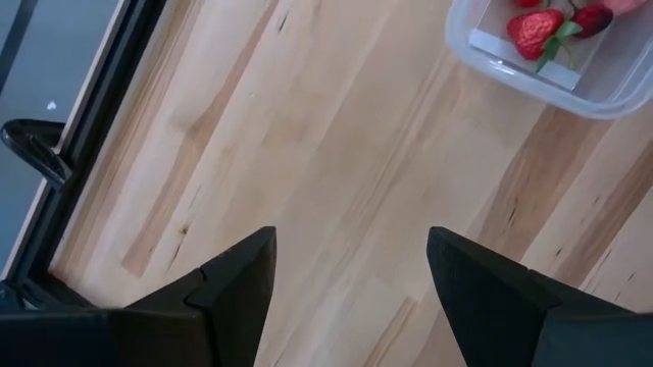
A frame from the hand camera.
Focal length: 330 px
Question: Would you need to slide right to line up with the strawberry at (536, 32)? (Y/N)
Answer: Y

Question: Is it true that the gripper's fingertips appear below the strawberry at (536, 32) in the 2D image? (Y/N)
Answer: Y

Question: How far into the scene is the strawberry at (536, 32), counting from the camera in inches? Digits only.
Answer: 8

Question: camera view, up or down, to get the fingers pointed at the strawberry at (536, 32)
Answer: up

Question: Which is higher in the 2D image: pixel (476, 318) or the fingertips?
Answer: the fingertips

